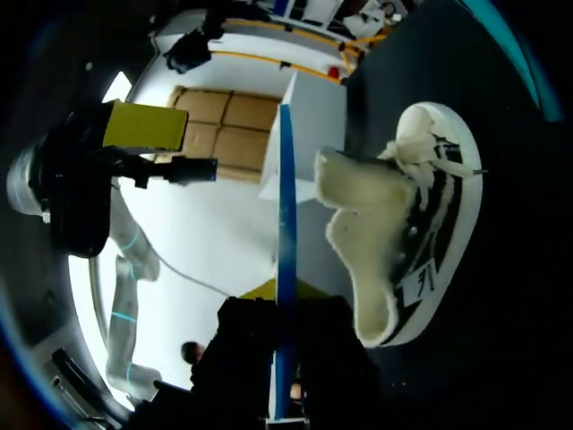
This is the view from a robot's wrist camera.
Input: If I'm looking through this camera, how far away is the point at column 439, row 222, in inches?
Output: Looks like 4.1 inches.
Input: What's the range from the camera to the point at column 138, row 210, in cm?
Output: Looks like 133.9 centimetres.
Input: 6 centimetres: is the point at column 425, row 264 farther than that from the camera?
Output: Yes.
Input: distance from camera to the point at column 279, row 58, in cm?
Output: 161.5 centimetres or so.
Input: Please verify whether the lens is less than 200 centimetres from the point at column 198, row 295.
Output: Yes.
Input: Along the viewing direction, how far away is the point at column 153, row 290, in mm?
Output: The camera is 1309 millimetres from the point at column 153, row 290.
